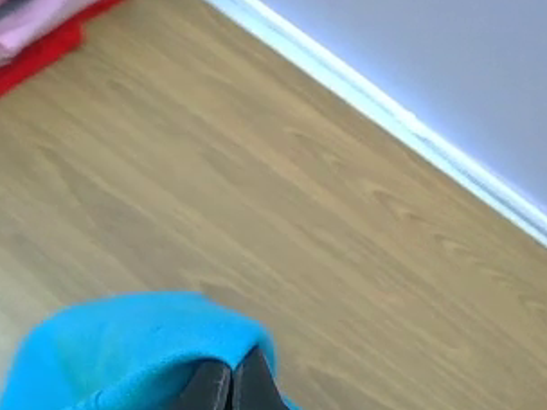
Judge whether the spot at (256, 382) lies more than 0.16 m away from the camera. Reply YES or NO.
NO
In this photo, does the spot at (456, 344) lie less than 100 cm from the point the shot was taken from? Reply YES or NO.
YES
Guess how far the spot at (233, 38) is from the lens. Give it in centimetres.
approximately 70.6 cm
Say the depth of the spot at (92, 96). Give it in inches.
approximately 25.5 in
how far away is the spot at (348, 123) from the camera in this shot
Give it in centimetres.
approximately 67.3 cm
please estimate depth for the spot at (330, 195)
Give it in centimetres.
approximately 62.9 cm
